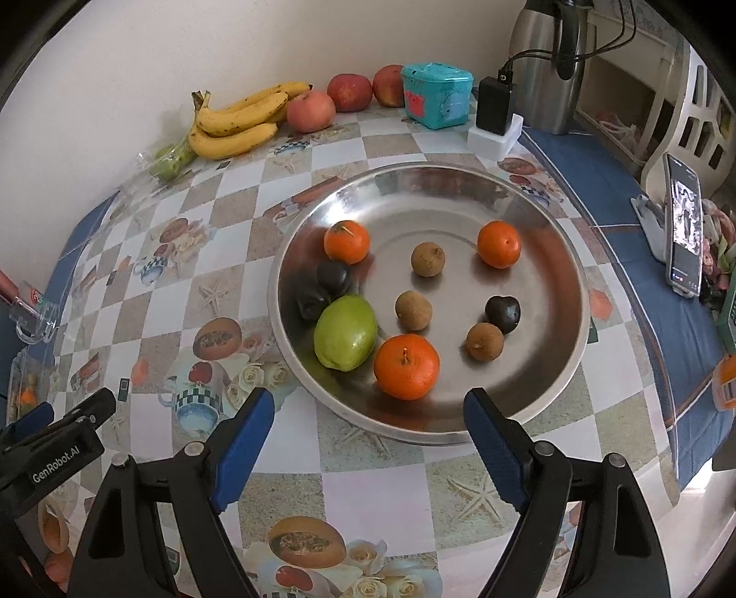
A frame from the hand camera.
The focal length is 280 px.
Prompt: Would the green fruit @ x=346, y=330 be too wide for fingers opened to 9 cm?
Response: No

Prompt: Using the wrist camera's axes, express the position of the shiny silver tray @ x=410, y=204 relative to the teal box @ x=435, y=88 as left/right, up/down and forward/back distances. I need it in cm. No need to be exact. Positive means right and up and forward.
Response: [-5, -18, -1]

Prompt: The green fruit @ x=346, y=330 stays where it is. Does the shiny silver tray @ x=410, y=204 need to move up or down in the image to get there?
Response: down

Prompt: Thinking about the green fruit @ x=346, y=330, would the teal box @ x=435, y=88 need to go farther away from the camera or closer to the camera to end up in the same spot?
Response: closer

